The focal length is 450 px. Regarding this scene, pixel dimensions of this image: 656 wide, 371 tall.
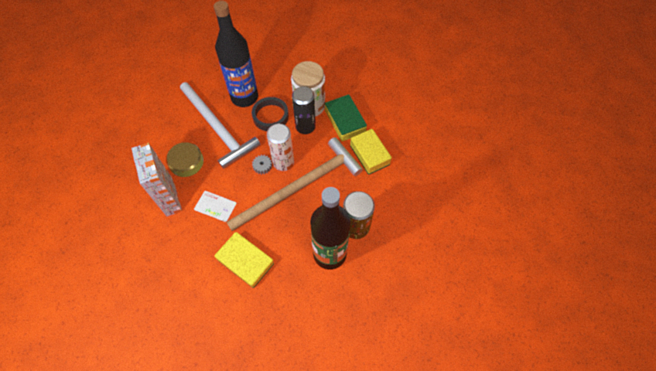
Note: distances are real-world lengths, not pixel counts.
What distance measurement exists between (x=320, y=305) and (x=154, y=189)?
1.405 feet

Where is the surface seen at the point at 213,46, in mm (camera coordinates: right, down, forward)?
(-333, -403, 1293)

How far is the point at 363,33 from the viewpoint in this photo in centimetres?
131.7

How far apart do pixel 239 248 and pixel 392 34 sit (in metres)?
0.78

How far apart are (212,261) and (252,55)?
2.013 feet

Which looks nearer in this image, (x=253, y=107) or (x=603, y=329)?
(x=603, y=329)

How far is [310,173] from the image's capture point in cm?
107.2

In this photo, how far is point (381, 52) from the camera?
4.208ft

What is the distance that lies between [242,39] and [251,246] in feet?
1.55

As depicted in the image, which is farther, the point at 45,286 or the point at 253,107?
the point at 253,107

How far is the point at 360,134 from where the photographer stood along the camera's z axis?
43.69 inches

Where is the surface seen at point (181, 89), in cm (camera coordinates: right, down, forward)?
(-39.5, -26.0, 120.2)

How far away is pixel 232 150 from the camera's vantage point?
1.11m

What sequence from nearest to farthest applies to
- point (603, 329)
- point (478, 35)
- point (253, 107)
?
point (603, 329) → point (253, 107) → point (478, 35)

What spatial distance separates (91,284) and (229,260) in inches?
12.07

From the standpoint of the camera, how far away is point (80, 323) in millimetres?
936

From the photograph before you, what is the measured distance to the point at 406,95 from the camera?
1212mm

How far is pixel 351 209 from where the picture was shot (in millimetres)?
924

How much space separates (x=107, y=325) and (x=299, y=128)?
61.9 centimetres

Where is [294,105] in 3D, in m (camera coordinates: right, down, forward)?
(-0.080, -0.190, 1.058)

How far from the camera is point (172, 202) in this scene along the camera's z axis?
39.47 inches

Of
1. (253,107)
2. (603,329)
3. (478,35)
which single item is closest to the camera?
(603,329)
